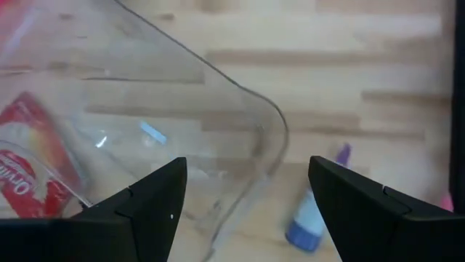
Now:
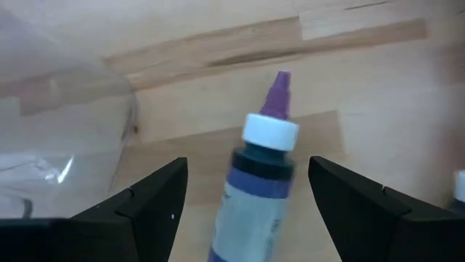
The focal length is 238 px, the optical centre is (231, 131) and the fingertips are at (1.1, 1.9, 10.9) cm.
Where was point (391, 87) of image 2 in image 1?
[400, 162]
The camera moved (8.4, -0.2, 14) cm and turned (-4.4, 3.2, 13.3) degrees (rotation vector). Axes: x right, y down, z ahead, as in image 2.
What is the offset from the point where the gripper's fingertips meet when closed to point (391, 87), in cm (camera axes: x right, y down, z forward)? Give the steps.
Match in image 1: (400, 162)
Lens distortion: small
Corrected for the turn = (400, 162) rotated by (4.4, -3.2, -13.3) degrees = (381, 106)
Shift in y = 106 - 87 = 19 px
Pixels from centre = 106 - 131 = -25 px
Depth = (focal length * move down - pixels from centre * move ahead) / shift = (238 * (-0.2) - (-25) * 14) / 19 = (-47.6 - (-350)) / 19 = 302.4 / 19 = 15.9 cm
Right of the camera ≈ 10.9 cm
Down from the camera ≈ -2.9 cm
From the fingertips = (right, down, depth) - fingertips = (10.9, -2.9, 15.9) - (1.1, 1.9, 10.9) = (9.8, -4.8, 5.0) cm
Is that point where the fingertips would close? no
